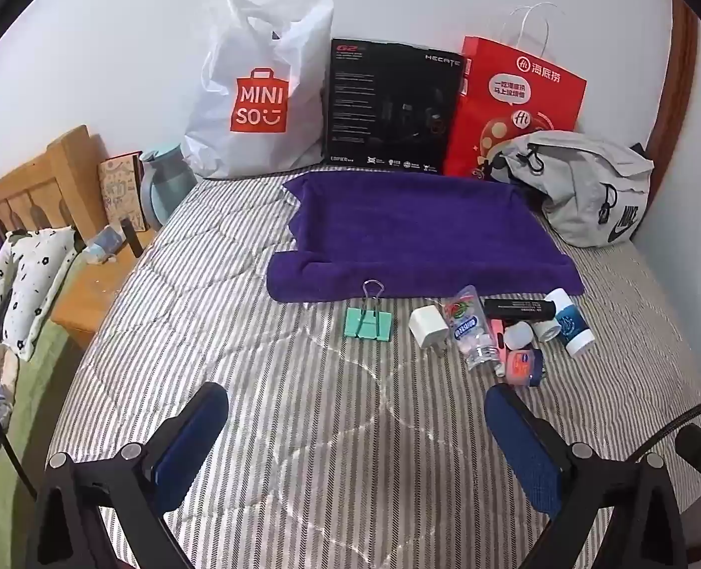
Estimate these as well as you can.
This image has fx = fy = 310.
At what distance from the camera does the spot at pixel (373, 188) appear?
Somewhere near 439 millimeters.
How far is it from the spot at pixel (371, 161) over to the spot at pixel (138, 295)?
Close to 424 millimeters.
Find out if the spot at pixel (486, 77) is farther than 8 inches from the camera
yes
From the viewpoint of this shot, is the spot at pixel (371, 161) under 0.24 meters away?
no
